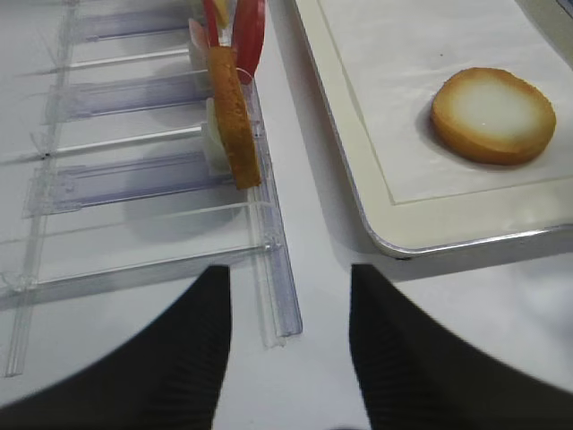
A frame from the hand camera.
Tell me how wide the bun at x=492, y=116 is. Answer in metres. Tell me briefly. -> The bun at x=492, y=116 is approximately 0.099m in width.
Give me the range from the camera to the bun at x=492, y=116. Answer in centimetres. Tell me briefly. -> Measured from the camera, the bun at x=492, y=116 is 37.9cm away.
